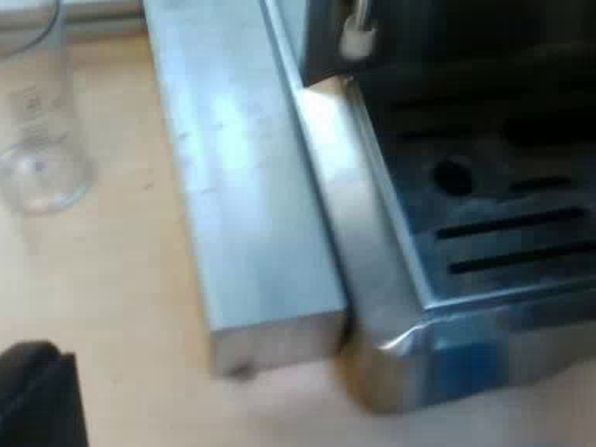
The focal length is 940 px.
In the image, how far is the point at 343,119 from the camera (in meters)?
0.387

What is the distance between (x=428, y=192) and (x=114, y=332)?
0.140 meters

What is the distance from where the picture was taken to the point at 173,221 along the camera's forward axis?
419 millimetres

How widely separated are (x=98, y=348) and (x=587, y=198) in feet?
0.675

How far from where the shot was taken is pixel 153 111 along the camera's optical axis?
0.448m

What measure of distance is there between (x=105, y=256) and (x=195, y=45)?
98mm

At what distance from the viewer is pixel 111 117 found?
0.445 metres

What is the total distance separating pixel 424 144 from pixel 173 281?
0.397 ft

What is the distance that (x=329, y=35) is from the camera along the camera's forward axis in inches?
14.65

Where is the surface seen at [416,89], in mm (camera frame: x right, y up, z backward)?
(50, 56, -392)

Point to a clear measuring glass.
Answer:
(7, 83)

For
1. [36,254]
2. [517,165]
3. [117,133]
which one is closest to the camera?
[517,165]

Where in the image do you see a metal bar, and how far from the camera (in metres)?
(231, 136), 0.384 metres

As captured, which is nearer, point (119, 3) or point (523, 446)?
point (523, 446)

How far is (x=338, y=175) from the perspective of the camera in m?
0.375

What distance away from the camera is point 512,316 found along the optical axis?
13.68 inches

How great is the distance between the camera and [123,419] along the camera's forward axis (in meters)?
0.376

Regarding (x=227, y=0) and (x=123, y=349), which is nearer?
(x=123, y=349)

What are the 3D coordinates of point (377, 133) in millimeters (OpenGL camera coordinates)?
(32, 37, -381)
